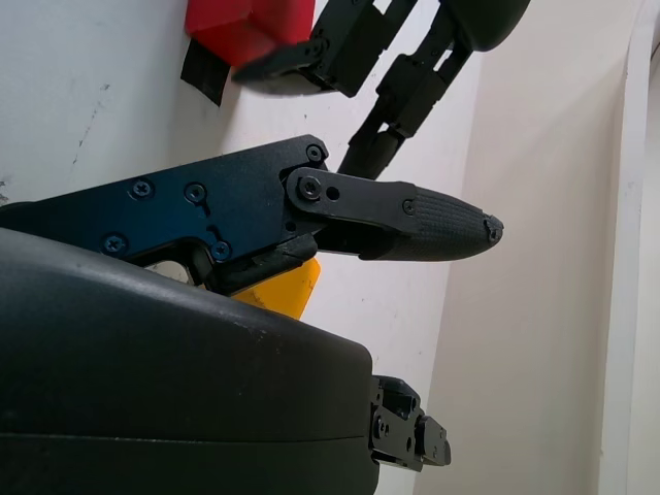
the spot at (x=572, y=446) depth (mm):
670
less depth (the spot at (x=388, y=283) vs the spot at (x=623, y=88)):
spot at (x=388, y=283)
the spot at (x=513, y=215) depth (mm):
740
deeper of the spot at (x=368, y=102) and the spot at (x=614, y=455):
spot at (x=614, y=455)
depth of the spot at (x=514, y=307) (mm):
723
